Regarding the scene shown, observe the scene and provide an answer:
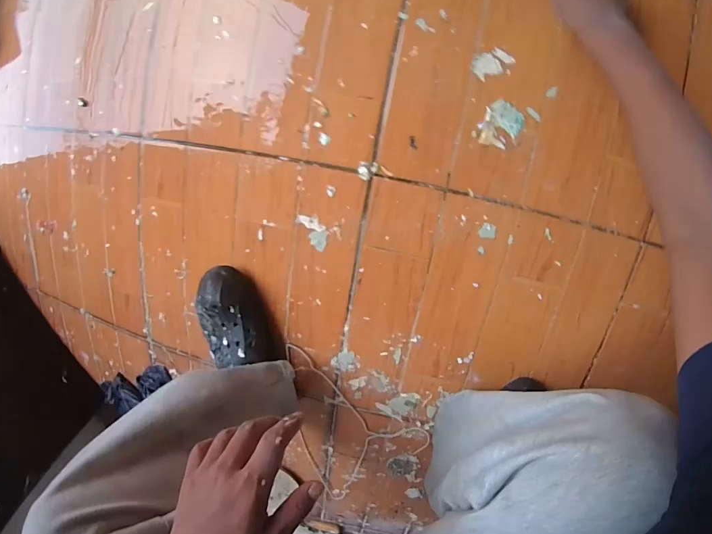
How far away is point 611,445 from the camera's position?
0.22 m

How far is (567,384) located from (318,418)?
17.42 inches

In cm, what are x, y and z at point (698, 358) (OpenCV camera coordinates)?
(22.5, 6.3, 20.3)

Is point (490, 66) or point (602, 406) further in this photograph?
point (490, 66)

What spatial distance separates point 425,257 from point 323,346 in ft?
0.74

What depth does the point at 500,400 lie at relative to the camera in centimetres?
46.7

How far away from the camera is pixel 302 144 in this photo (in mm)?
558

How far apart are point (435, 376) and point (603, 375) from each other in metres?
0.29

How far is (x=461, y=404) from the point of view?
0.58m

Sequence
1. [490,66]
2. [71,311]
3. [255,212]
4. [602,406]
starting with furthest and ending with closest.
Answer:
[71,311], [255,212], [490,66], [602,406]

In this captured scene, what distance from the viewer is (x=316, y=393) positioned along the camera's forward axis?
0.70 m

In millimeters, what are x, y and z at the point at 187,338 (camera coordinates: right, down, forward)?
(-319, 135, 734)

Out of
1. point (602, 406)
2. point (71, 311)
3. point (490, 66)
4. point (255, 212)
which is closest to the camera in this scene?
point (602, 406)

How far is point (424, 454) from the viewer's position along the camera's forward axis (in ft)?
2.33

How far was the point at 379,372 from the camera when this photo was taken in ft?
2.18

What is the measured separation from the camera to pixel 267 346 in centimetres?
64.1

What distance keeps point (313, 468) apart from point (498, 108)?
0.73 metres

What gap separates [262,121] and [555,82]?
0.40 metres

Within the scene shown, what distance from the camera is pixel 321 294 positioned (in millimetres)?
632

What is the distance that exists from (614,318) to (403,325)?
0.33 metres

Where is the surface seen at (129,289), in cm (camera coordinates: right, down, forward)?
(-44.5, 4.4, 72.9)

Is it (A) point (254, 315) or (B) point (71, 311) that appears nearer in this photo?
(A) point (254, 315)
